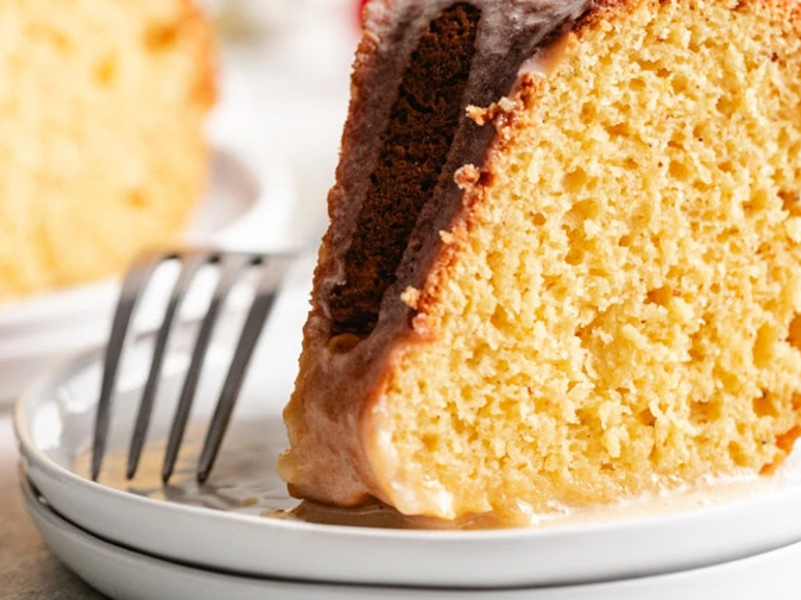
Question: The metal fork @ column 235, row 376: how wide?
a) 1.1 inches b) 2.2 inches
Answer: a

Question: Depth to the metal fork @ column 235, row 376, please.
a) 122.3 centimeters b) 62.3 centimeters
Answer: b

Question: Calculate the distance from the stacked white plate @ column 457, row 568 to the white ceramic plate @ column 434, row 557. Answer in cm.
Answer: 0.4 centimeters

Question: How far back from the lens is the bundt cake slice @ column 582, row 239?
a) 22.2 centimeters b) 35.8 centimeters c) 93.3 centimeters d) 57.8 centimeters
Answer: d

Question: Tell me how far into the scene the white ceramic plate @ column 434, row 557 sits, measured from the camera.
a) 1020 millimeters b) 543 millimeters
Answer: b

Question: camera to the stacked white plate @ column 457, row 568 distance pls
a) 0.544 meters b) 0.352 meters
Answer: a

